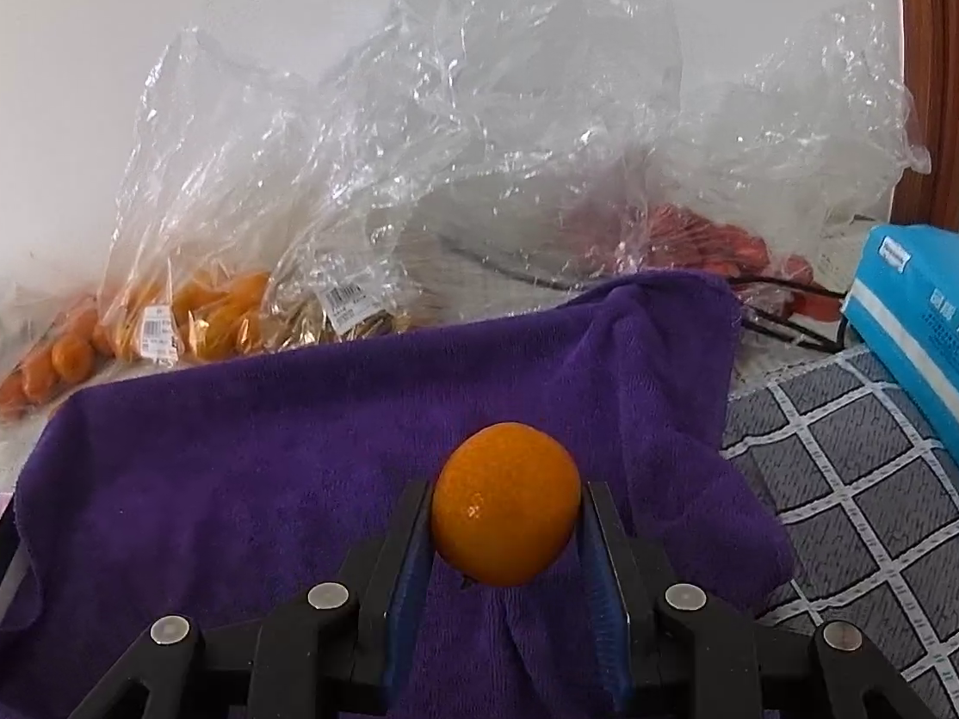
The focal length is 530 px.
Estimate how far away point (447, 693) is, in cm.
14.0
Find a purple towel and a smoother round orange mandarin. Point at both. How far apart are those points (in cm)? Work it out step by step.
Purple towel: pixel (207, 492), depth ≈ 22.1 cm
Smoother round orange mandarin: pixel (508, 492), depth ≈ 10.2 cm
Offset in the image plane ≈ 14.9 cm
Depth offset = 22.1 − 10.2 = 11.9 cm
Straight-line distance = √(offset in the image plane² + depth offset²) = √(14.9² + 11.9²) = 19.1 cm
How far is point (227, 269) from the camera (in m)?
0.317
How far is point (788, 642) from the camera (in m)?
0.066
